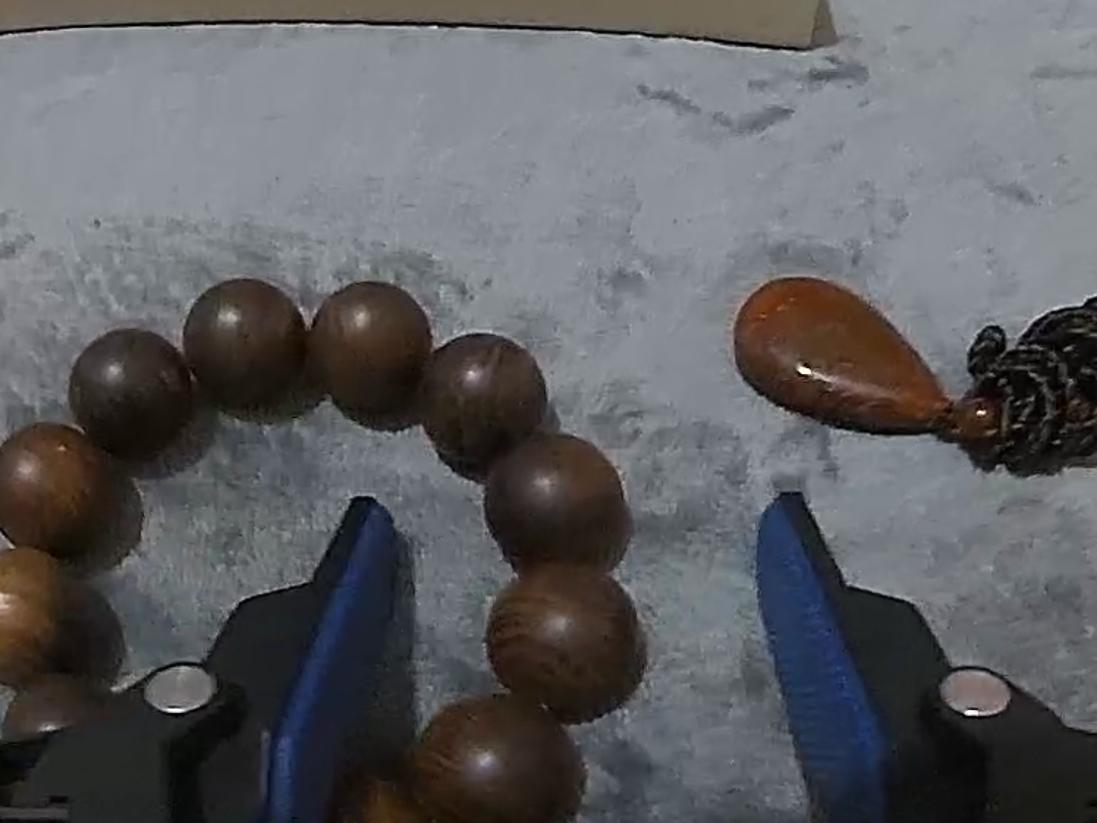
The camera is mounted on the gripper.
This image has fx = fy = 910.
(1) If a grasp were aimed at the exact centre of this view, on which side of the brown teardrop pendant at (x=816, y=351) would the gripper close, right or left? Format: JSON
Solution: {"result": "left"}
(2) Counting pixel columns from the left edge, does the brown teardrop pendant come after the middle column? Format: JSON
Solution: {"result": "yes"}
